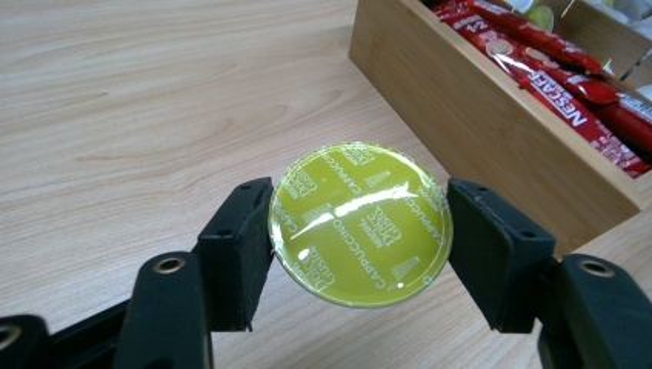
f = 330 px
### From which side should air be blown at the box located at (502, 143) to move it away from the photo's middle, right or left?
Left.

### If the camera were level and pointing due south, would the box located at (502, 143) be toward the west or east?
West.

